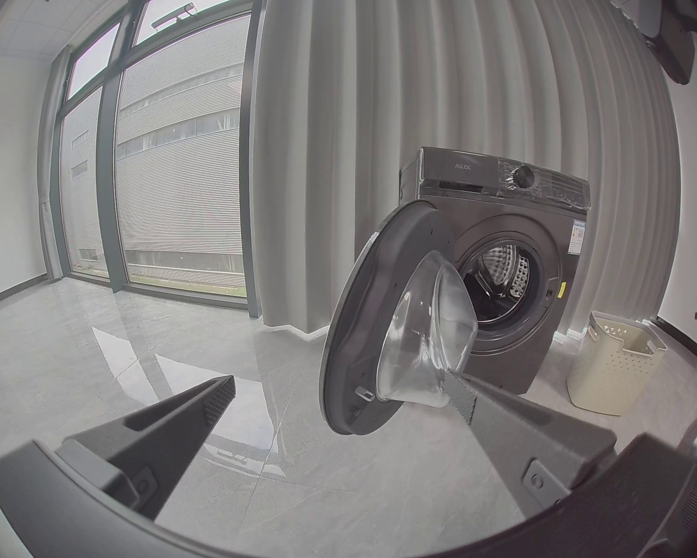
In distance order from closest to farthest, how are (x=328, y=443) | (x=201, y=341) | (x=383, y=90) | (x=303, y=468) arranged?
1. (x=303, y=468)
2. (x=328, y=443)
3. (x=383, y=90)
4. (x=201, y=341)

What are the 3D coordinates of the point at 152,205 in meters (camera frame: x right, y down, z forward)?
(-1.460, -0.539, 1.247)

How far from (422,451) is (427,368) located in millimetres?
510

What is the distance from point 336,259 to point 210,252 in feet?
3.077

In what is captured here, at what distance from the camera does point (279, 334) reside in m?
1.151

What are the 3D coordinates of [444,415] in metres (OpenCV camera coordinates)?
(0.349, 0.493, 0.703)

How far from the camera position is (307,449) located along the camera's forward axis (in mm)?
576

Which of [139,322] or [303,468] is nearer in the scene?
[303,468]

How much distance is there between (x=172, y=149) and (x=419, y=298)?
176.7 cm

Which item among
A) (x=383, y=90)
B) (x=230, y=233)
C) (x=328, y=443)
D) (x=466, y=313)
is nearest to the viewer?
(x=466, y=313)

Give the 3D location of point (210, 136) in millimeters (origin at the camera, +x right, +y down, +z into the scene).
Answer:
(-834, -866, 1051)

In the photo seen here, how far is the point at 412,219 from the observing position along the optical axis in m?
0.288

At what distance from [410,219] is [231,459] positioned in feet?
2.531

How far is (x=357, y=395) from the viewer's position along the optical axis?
0.280 meters

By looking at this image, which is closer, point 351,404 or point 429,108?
point 351,404

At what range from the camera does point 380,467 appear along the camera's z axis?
0.531 m

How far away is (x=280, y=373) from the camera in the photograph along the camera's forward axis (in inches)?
34.63

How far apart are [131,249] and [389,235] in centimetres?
220.3

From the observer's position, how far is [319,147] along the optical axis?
2.812 feet

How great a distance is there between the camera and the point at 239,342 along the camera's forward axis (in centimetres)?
104.4

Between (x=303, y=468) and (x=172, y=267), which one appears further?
(x=172, y=267)

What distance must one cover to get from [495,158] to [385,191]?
51.5 centimetres

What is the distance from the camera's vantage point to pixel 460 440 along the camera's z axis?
60.1 centimetres
